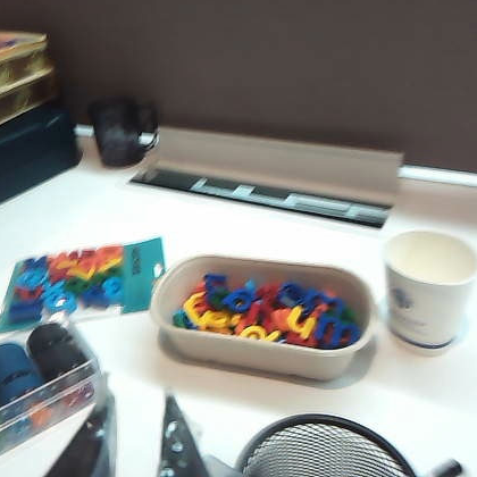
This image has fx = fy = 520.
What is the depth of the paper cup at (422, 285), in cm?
43.6
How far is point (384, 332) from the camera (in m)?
0.460
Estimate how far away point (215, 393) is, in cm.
42.3
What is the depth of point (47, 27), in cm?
87.0
